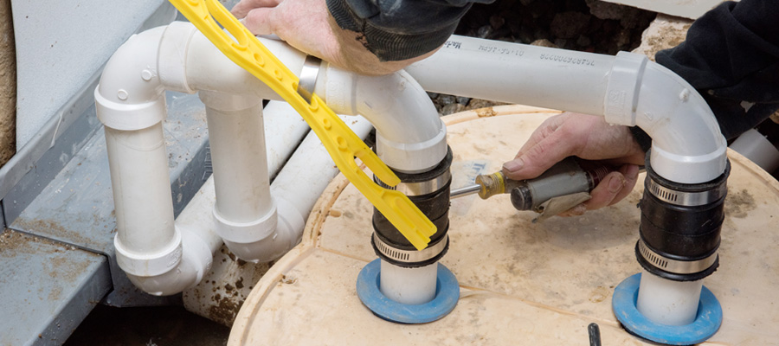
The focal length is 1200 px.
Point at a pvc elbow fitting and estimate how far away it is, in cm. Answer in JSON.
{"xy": [666, 119], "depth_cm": 114.3}
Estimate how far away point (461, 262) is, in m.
1.41
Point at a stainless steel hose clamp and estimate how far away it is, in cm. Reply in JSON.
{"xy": [675, 263], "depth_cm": 121.9}
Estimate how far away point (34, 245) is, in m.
1.51
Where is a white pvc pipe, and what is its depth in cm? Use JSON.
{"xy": [588, 95], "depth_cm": 114.8}
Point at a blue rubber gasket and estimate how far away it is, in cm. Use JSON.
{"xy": [402, 309], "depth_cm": 131.6}
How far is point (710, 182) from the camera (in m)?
1.17
